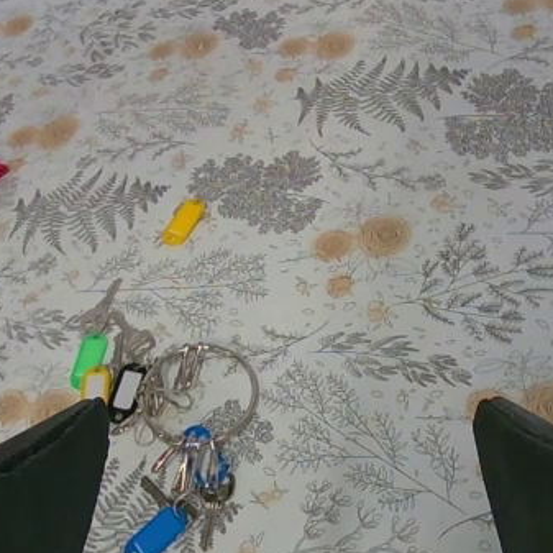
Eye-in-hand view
The sideways direction that takes the gripper away from the yellow-tagged key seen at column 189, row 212 is right.
In this shot, the vertical image direction of the blue tag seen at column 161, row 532 with respect to the yellow-tagged key is down.
On the horizontal axis of the image, the blue tag is positioned relative to the gripper on the left.
